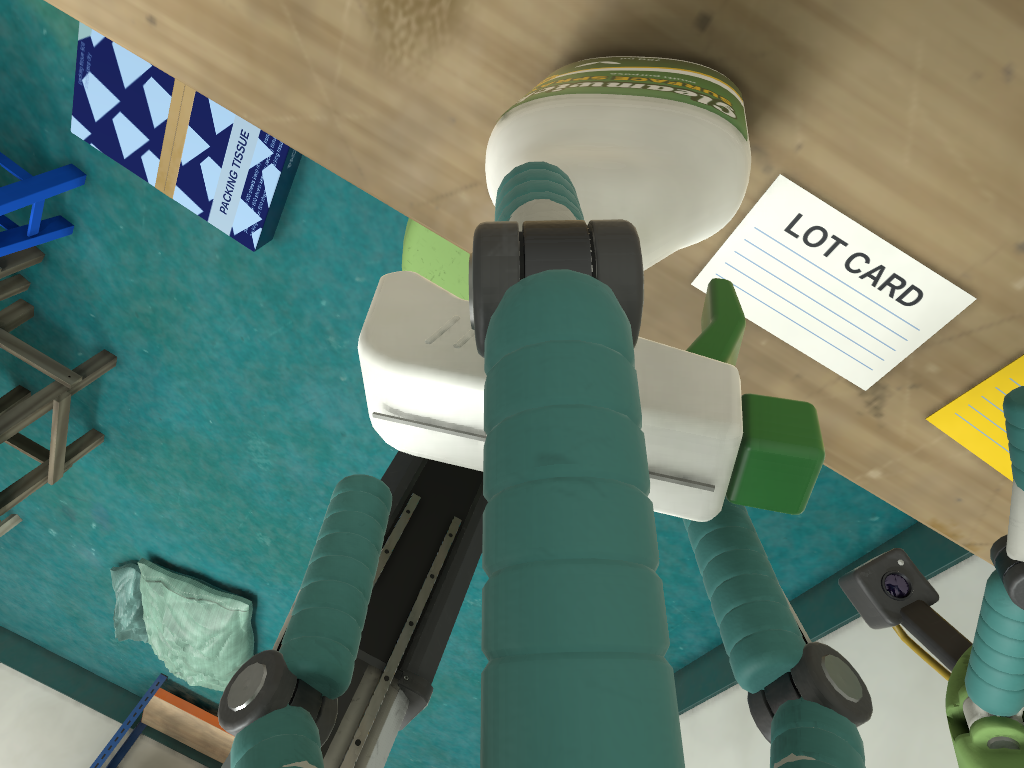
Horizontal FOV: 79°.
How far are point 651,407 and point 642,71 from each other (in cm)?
21.8

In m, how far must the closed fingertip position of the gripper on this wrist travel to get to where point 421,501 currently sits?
0.646

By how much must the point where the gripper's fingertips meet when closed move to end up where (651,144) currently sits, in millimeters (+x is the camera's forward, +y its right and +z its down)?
(80, 42, -91)

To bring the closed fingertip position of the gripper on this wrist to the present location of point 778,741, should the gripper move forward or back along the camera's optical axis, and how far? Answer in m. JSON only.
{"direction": "back", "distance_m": 0.030}

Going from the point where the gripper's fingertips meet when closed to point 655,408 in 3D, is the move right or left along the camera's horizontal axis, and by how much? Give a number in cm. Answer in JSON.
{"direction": "right", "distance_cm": 2.0}

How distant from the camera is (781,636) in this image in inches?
4.32

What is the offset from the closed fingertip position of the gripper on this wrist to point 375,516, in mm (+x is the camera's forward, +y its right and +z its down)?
(7, -35, 19)

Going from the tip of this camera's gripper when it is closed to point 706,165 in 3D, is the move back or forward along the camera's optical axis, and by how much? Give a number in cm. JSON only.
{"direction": "forward", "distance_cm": 8.2}

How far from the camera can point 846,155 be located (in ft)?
1.031

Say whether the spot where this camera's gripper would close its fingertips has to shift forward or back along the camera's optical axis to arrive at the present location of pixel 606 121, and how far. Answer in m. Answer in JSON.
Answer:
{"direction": "forward", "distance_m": 0.089}

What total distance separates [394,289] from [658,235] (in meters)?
0.095

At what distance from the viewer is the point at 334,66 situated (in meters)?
0.356

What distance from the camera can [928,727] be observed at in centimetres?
113.7

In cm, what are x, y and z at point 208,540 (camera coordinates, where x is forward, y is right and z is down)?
(224.3, -109.1, 56.2)

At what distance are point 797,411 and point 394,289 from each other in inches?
3.47

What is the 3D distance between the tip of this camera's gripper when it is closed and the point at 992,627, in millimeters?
137

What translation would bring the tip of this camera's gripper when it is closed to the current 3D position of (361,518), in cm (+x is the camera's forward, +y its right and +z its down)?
(0.4, -3.7, 1.9)

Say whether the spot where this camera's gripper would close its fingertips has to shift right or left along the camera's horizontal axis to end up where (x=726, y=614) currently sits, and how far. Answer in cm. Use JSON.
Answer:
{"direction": "right", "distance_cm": 3.6}

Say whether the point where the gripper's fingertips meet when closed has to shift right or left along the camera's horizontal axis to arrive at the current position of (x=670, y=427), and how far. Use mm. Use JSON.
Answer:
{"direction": "right", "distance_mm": 22}

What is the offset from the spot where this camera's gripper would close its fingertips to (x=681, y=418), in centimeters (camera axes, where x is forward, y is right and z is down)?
(-2.5, 2.4, -0.4)
